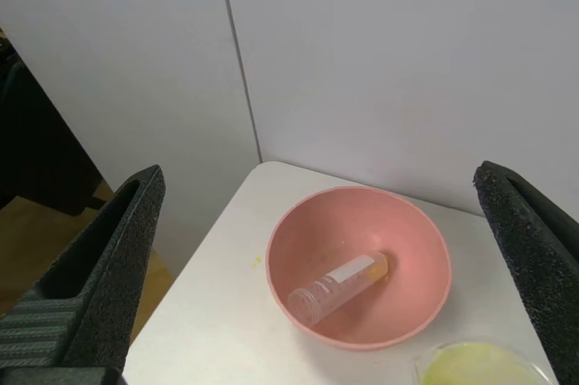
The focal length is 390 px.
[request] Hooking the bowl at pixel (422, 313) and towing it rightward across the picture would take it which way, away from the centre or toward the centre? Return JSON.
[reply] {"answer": "away from the centre"}
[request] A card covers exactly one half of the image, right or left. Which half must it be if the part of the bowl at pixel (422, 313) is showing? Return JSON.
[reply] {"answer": "left"}
